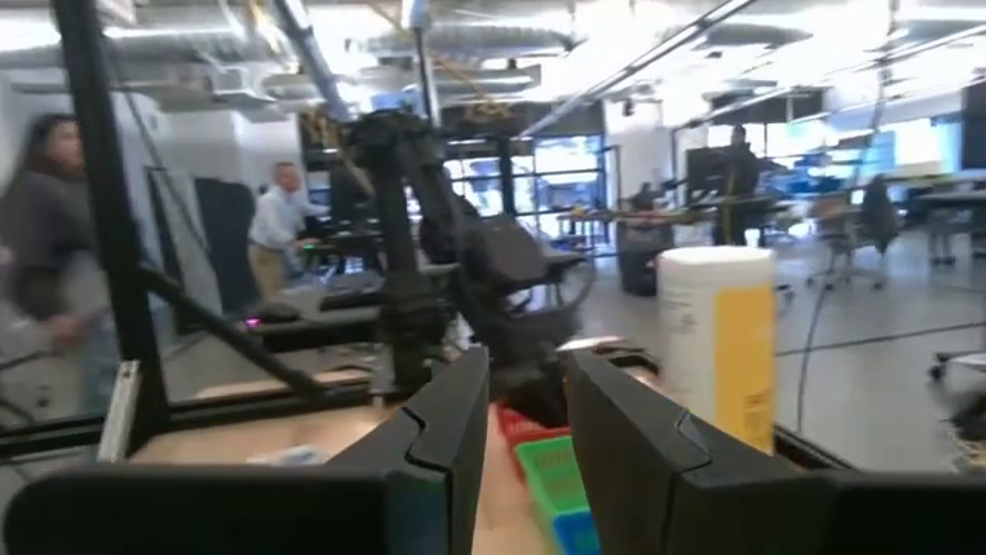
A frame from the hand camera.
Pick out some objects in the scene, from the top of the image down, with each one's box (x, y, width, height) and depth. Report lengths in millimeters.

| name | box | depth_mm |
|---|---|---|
| computer monitor | [686, 148, 44, 54] | 4290 |
| office chair | [807, 177, 93, 113] | 4675 |
| black trash can | [616, 222, 57, 74] | 4955 |
| white and yellow canister | [658, 247, 117, 206] | 455 |
| black computer mouse | [256, 302, 44, 22] | 1081 |
| green plastic basket | [515, 436, 87, 119] | 458 |

